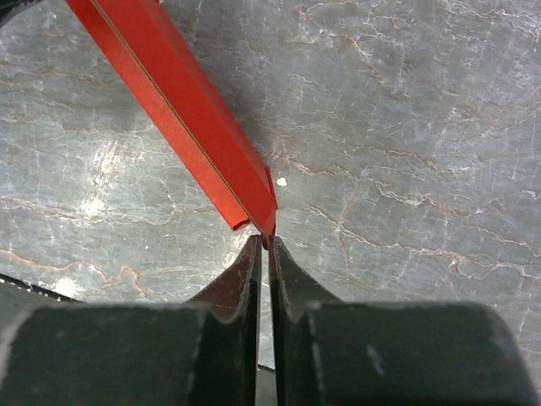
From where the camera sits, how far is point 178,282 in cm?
25.2

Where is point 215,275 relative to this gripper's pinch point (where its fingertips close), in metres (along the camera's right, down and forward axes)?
(-0.038, 0.037, 0.104)

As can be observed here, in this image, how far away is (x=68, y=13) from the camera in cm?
19.6

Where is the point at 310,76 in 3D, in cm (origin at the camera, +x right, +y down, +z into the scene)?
(2.7, -8.4, 21.7)

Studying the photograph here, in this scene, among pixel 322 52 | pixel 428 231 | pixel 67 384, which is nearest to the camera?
pixel 67 384

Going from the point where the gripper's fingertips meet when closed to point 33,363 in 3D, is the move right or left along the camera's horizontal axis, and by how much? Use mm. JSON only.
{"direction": "left", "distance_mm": 20}

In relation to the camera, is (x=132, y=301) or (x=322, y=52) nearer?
(x=322, y=52)

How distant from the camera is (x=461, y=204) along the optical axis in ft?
0.830

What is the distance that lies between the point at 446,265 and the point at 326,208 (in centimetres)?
11.5

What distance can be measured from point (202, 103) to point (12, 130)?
15.5cm

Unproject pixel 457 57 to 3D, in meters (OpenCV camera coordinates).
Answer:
(0.128, -0.099, 0.221)

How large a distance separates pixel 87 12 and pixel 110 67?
0.131 ft

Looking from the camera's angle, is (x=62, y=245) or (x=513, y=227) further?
(x=513, y=227)

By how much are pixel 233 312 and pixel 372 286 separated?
0.725 ft

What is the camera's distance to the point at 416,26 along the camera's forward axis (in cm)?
21.4

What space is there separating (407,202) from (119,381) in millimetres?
250

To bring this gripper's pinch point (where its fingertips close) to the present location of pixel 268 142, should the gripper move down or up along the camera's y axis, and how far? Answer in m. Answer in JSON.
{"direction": "up", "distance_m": 0.060}

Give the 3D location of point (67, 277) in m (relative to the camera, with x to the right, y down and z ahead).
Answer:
(-0.150, 0.055, 0.244)

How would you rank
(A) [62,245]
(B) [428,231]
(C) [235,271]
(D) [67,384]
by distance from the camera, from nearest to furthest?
(D) [67,384]
(C) [235,271]
(A) [62,245]
(B) [428,231]

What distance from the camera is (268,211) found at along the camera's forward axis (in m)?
0.152

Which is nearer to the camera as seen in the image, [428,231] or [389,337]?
[389,337]

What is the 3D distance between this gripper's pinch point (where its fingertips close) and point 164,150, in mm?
115

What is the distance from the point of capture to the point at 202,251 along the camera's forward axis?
247 millimetres

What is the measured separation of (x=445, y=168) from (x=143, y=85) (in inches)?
8.39

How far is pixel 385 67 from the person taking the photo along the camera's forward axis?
8.64 inches

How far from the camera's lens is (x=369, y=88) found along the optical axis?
0.730 feet

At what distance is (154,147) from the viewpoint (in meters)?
0.222
